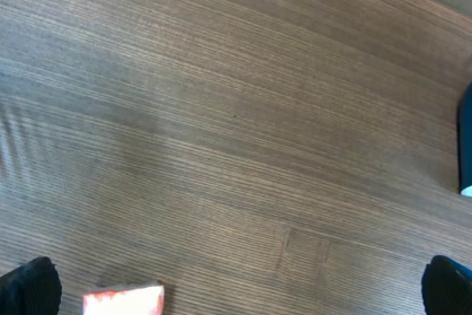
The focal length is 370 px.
distance left right from fingers to the red packet near (123, 311), in cm? Just the number. Positive means right.
Answer: -7.7
Along the approach axis, how far is the red packet near (123, 311) ahead of the jaws, in cm? Just the number.
Answer: 9.4
To line the tool tip up with the red packet near (123, 311), do you move up or down in the image?
Answer: down
